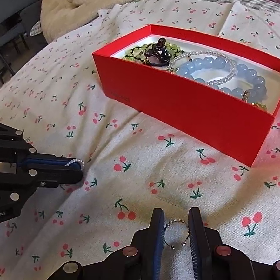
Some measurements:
Prompt: I want to know how far the spot at pixel (x=100, y=75) is from the camera.
Response: Around 20.4cm.

Prompt: How far would I have to move to get from the spot at pixel (x=174, y=16) to the spot at pixel (x=200, y=253) in a straight line?
Response: Around 40.4cm.

Prompt: Which of the spot at pixel (x=257, y=201) and the spot at pixel (x=178, y=66) is at the greater distance from the camera?
Response: The spot at pixel (x=178, y=66).

Prompt: Pick the nearer of the spot at pixel (x=125, y=223) and the spot at pixel (x=200, y=253).
Response: The spot at pixel (x=200, y=253).

Prompt: The spot at pixel (x=174, y=16) or the spot at pixel (x=232, y=118): which one is farther away from the camera?
Response: The spot at pixel (x=174, y=16).

